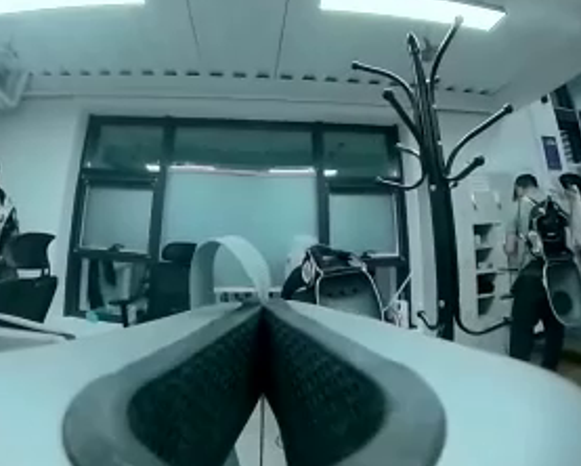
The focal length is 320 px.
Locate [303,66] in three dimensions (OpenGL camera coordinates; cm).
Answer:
(14.3, 158.3, -275.9)

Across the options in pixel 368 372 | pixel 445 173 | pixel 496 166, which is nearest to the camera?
pixel 368 372

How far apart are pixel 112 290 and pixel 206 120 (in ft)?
6.988

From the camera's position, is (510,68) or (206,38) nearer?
(206,38)

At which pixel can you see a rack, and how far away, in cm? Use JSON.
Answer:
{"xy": [435, 173], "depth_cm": 67.0}

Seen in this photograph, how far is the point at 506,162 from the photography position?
3.427m

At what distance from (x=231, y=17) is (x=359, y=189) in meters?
2.271

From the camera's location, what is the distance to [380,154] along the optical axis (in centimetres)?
359.2

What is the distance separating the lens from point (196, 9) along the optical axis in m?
1.882

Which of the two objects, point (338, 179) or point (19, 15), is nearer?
point (19, 15)

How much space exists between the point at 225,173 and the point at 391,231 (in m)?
1.950

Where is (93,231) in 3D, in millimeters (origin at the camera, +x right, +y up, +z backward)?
(-2103, -77, -3108)

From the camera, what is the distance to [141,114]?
10.358 ft

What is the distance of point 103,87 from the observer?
2771 millimetres

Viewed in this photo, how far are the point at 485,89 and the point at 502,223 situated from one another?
5.292 ft

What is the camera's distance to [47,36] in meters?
1.984

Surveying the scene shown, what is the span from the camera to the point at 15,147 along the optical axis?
8.785ft

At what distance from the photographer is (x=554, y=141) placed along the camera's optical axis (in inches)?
140.68
